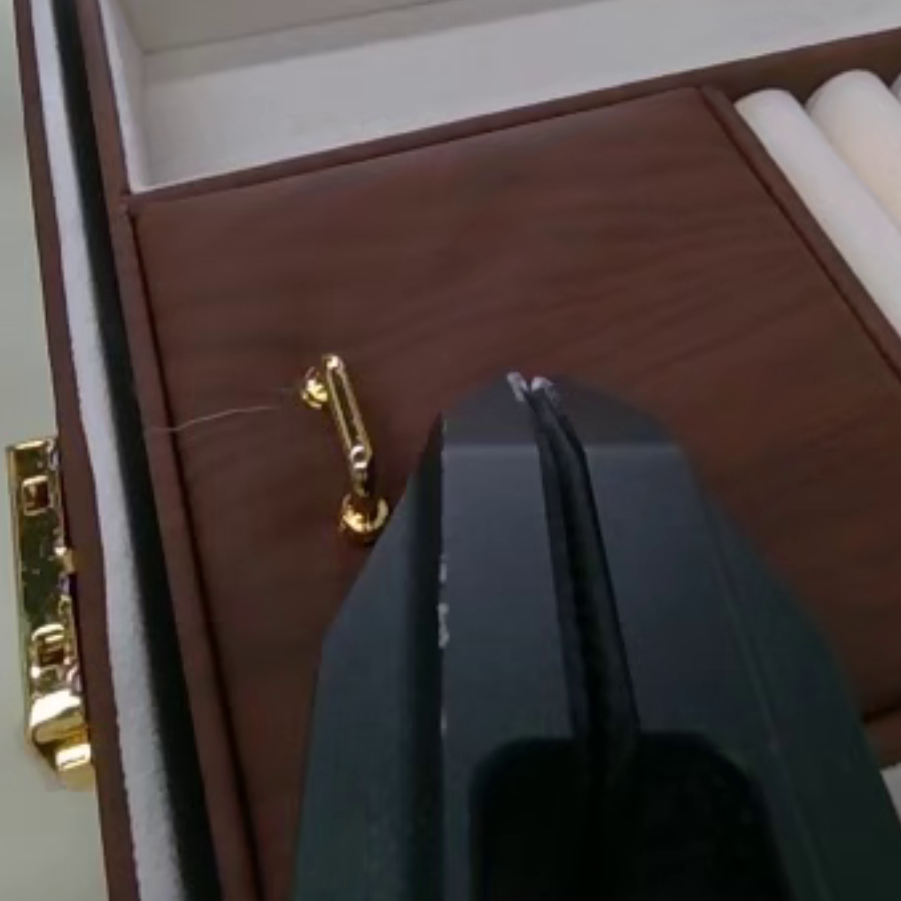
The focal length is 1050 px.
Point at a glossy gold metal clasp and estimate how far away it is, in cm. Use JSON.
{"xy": [57, 721], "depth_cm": 9.7}
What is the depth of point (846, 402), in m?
0.112
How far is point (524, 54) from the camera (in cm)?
19.2
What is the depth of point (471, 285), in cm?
11.9
